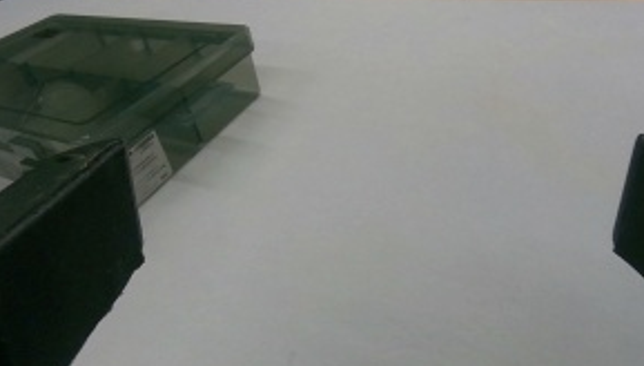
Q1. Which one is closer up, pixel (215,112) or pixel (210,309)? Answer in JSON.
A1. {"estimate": "pixel (210,309)"}

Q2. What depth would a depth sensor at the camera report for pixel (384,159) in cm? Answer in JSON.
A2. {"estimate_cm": 24.7}

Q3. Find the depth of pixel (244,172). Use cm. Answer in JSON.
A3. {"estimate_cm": 26.0}

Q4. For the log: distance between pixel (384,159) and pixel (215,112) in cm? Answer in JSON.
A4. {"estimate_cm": 10.6}

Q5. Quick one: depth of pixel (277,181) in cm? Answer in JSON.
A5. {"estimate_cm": 24.9}

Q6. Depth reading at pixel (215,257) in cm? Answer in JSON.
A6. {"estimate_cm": 21.6}

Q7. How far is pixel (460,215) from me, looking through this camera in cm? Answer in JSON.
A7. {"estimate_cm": 20.8}

